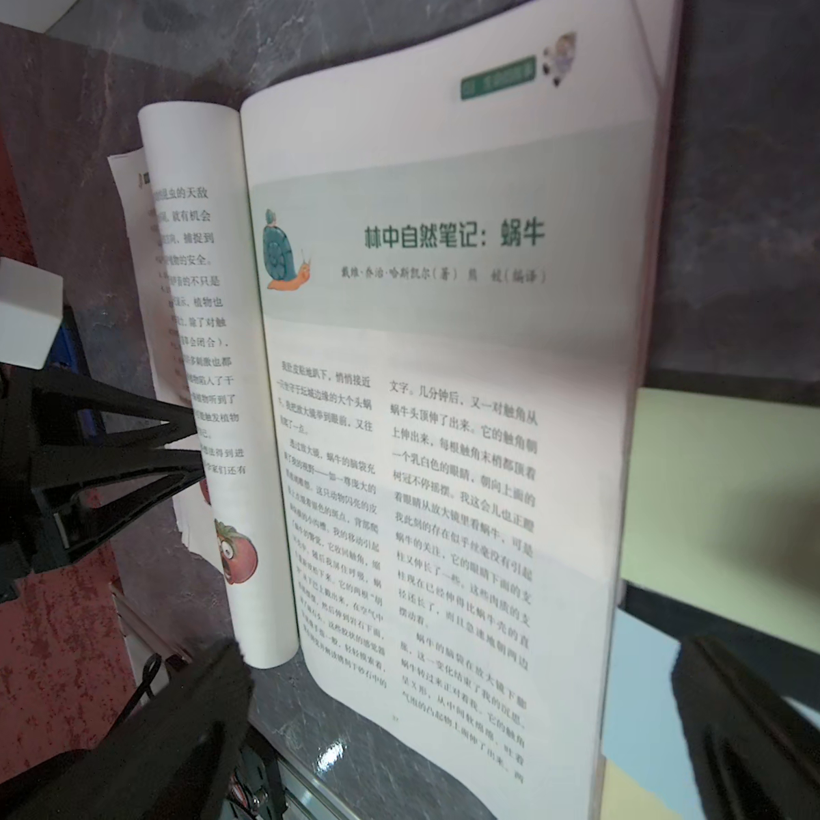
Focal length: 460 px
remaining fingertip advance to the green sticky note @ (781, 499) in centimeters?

2.6

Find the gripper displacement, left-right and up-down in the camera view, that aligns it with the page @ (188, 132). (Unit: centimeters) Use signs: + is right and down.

(-11.2, -9.7)

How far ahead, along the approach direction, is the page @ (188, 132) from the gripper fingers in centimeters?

15.3

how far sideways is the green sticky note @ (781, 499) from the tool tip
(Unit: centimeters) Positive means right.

7.6

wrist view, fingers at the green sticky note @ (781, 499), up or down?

up

